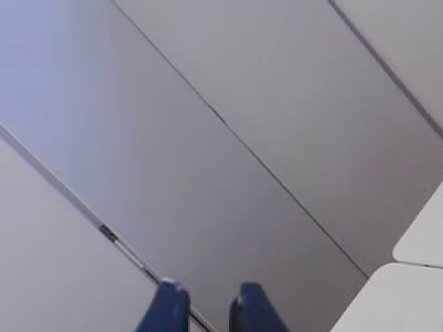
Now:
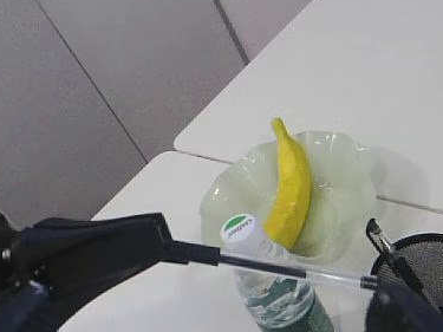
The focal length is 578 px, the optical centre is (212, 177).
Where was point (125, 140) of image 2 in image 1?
[336, 251]
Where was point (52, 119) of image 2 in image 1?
[262, 242]
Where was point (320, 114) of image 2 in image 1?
out of view
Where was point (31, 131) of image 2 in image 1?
[243, 256]
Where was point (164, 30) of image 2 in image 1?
[359, 135]
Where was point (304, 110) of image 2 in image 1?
out of view
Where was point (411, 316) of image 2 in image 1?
on the gripper
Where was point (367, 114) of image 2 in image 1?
out of view
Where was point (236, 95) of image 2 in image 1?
out of view
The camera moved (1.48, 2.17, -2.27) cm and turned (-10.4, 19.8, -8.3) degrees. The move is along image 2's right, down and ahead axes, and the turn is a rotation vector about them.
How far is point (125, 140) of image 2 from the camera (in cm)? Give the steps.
Match in image 1: (336, 251)
Lens distortion: small
Without the rotation = (336, 251) rotated by (10.4, -19.8, 8.3) degrees = (130, 147)
Shift in y = 147 - 140 = 7 px, too small to triangulate
Depth by eye ≈ 161.0 cm
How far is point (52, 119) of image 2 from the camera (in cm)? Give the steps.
Match in image 1: (262, 242)
Lens distortion: small
Without the rotation = (262, 242) rotated by (10.4, -19.8, 8.3) degrees = (57, 128)
Shift in y = 128 - 119 = 9 px, too small to triangulate
Depth by eye ≈ 143.9 cm
